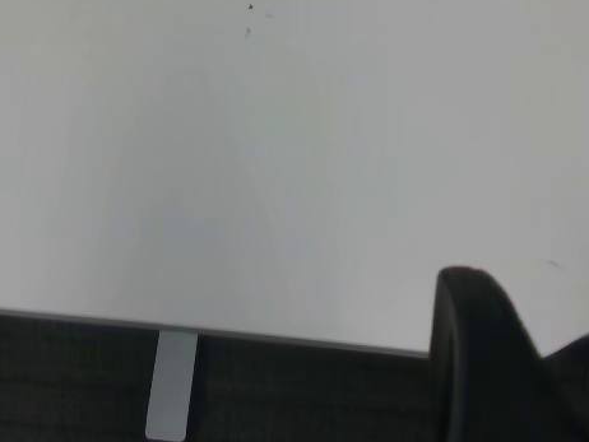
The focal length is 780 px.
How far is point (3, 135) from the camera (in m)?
0.520
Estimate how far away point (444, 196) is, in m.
0.502
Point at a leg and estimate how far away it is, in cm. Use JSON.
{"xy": [166, 422], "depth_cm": 121.9}
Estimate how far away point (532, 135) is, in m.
0.520
